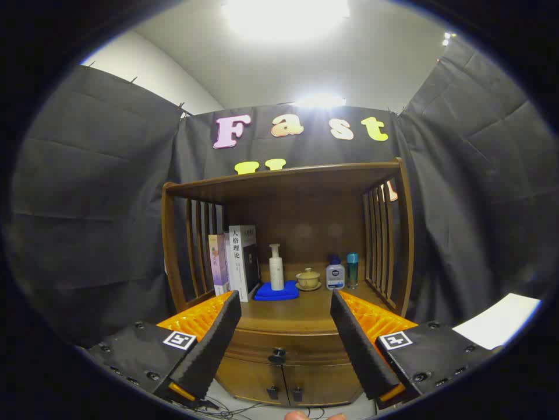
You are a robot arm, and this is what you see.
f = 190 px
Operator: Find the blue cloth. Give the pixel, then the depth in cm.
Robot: (271, 294), 52.7 cm
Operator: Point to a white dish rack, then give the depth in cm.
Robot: I can't tell, because I don't see any white dish rack.
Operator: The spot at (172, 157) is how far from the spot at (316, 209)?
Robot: I'd say 112.6 cm.
